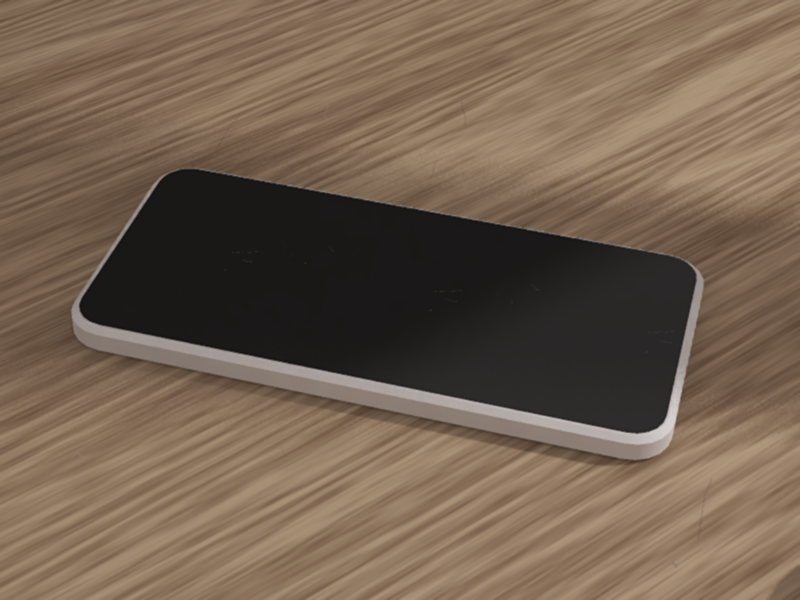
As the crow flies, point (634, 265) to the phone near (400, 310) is 6 centimeters.
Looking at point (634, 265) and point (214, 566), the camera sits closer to point (214, 566).
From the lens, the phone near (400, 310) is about 42 centimeters away.
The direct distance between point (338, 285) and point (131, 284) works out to 5 centimeters.
